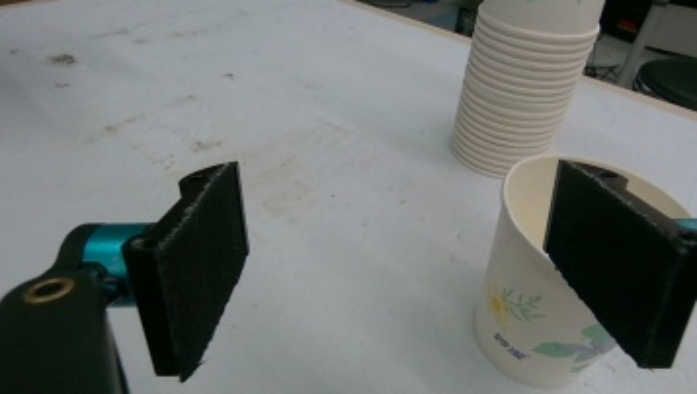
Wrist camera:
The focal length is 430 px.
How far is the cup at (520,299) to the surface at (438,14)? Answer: 2827 mm
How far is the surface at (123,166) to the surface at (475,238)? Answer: 230 mm
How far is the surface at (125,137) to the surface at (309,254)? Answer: 176 mm
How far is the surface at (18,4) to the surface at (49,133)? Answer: 305 mm
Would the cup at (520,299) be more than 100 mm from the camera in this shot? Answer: Yes
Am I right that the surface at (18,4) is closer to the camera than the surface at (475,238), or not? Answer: No
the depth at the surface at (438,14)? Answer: 2673 mm
